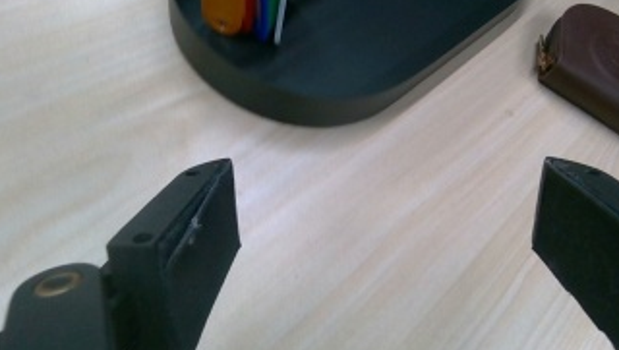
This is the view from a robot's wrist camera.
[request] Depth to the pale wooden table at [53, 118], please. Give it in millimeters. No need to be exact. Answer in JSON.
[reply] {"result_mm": 197}
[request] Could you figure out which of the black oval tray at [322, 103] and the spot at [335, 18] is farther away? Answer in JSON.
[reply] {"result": "spot at [335, 18]"}
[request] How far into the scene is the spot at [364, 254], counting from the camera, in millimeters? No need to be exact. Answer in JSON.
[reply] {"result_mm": 203}
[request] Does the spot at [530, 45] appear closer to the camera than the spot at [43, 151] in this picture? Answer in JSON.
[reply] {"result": false}
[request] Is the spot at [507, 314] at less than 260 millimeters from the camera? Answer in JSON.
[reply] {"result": true}
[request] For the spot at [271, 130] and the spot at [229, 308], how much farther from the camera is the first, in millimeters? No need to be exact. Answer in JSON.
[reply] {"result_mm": 36}
